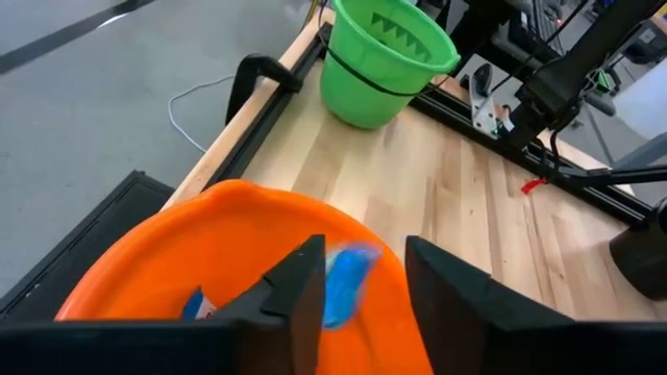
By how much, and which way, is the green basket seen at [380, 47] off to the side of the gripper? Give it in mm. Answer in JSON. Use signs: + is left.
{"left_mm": -35}

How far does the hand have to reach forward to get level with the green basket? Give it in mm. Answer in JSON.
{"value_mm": 281}

